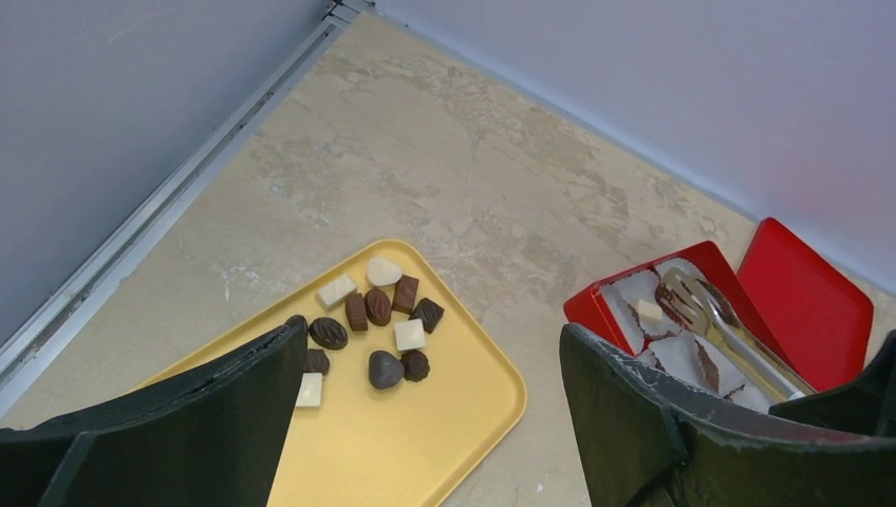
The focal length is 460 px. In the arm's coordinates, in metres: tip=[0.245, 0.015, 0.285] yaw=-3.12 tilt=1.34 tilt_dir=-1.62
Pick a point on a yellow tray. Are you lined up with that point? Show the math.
Yellow tray: at (384, 448)
Going straight down, the gripper lands at: (347, 439)
Error right in the picture ≈ 0.031 m
Error up in the picture ≈ -0.006 m
Picture right, in the arm's axes = (cos(yaw), sin(yaw)) = (cos(-3.12), sin(-3.12)) = (-1.000, -0.022)
Picture up, in the arm's axes = (-sin(yaw), cos(yaw)) = (0.022, -1.000)
Move = error right × picture right + error up × picture up = 0.031 × (-1.000, -0.022) + (-0.006) × (0.022, -1.000) = (-0.031, 0.005) m
Goal = tip + move = (0.245, 0.015) + (-0.031, 0.005) = (0.214, 0.020) m
Distance to move = √((-0.031)² + 0.005²) = 0.031 m
Lined up (within 0.02 m)? 0.031 ≥ 0.02, so no
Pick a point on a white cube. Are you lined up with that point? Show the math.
White cube: at (409, 330)
Going straight down, the gripper lands at: (347, 439)
Error right in the picture ≈ 0.044 m
Error up in the picture ≈ 0.095 m
Picture right, in the arm's axes = (cos(yaw), sin(yaw)) = (cos(-3.12), sin(-3.12)) = (-1.000, -0.022)
Picture up, in the arm's axes = (-sin(yaw), cos(yaw)) = (0.022, -1.000)
Move = error right × picture right + error up × picture up = 0.044 × (-1.000, -0.022) + 0.095 × (0.022, -1.000) = (-0.042, -0.096) m
Goal = tip + move = (0.245, 0.015) + (-0.042, -0.096) = (0.203, -0.081) m
Distance to move = √((-0.042)² + (-0.096)²) = 0.105 m
Lined up (within 0.02 m)? 0.105 ≥ 0.02, so no
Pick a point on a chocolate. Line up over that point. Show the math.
Chocolate: at (328, 332)
Going straight down, the gripper lands at: (347, 439)
Error right in the picture ≈ -0.028 m
Error up in the picture ≈ 0.086 m
Picture right, in the arm's axes = (cos(yaw), sin(yaw)) = (cos(-3.12), sin(-3.12)) = (-1.000, -0.022)
Picture up, in the arm's axes = (-sin(yaw), cos(yaw)) = (0.022, -1.000)
Move = error right × picture right + error up × picture up = -0.028 × (-1.000, -0.022) + 0.086 × (0.022, -1.000) = (0.030, -0.085) m
Goal = tip + move = (0.245, 0.015) + (0.030, -0.085) = (0.275, -0.070) m
Distance to move = √(0.030² + (-0.085)²) = 0.090 m
Lined up to begin with (within 0.02 m)? 0.090 ≥ 0.02, so no
